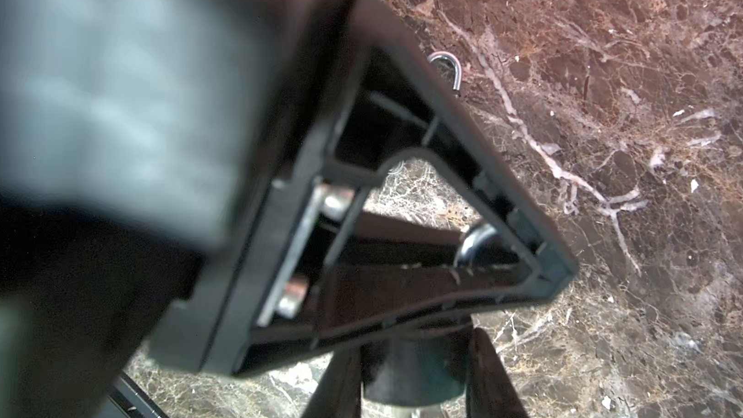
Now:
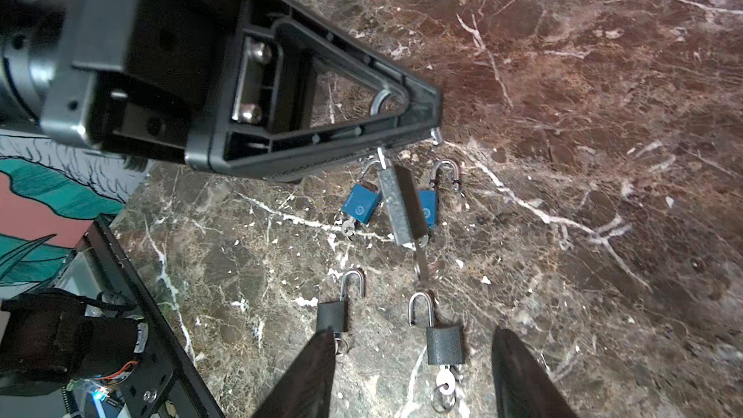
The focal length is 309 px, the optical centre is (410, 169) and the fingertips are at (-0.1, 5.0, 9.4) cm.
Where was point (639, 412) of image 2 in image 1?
[589, 378]
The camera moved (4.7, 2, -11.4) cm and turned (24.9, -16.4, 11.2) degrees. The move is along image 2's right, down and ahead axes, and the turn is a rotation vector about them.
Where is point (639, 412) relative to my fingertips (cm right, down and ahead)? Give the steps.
In image 1: (589, 378)
Lens distortion: small
Corrected for the turn = (589, 378) rotated by (-24.9, 16.4, -11.2) degrees = (1077, 766)
Disparity in x = 1077 - 639 = 438 px
Pixels from centre = 1077 - 410 = 667 px
Depth = (focal length × move right - pixels from centre × move ahead) / disparity = (309 × 4.7 - 667 × (-11.4)) / 438 = (1452.3 - (-7603.8)) / 438 = 9056.1 / 438 = 20.7 cm
Right of the camera ≈ 15.4 cm
Down from the camera ≈ 15.3 cm
From the fingertips = (right, down, depth) - fingertips = (15.4, 15.3, 20.7) - (-0.1, 5.0, 9.4) = (15.5, 10.3, 11.3) cm
Is that point where the fingertips would close? no
